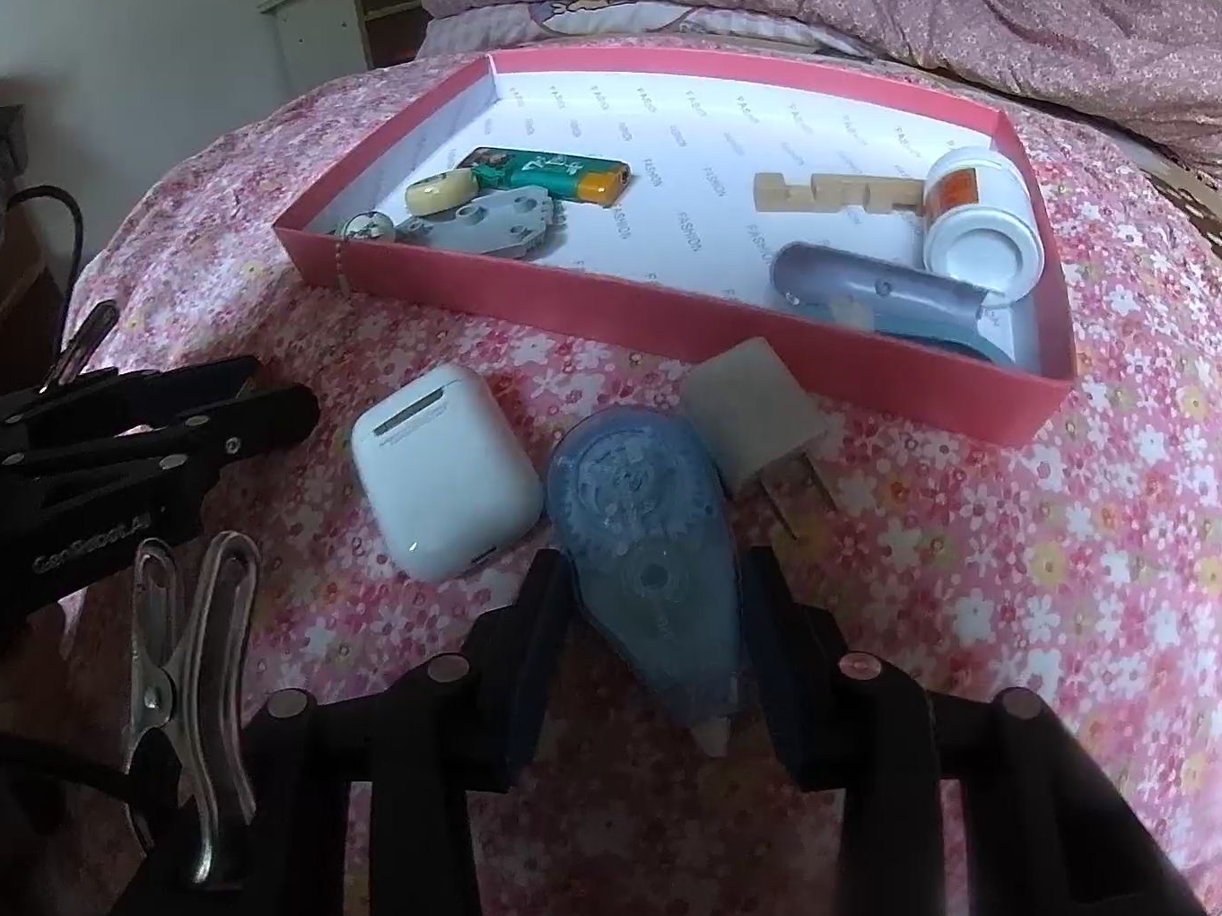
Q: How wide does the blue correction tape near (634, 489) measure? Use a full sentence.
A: Width-wise, the blue correction tape near (634, 489) comes in at 35 millimeters.
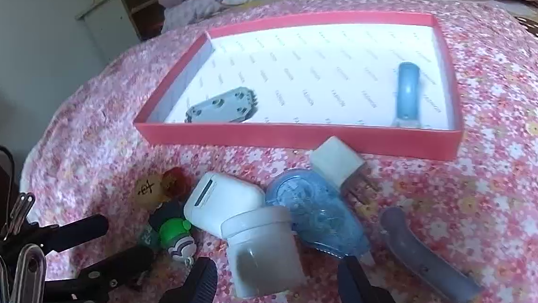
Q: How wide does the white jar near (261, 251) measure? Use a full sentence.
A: Width-wise, the white jar near (261, 251) comes in at 36 millimeters.
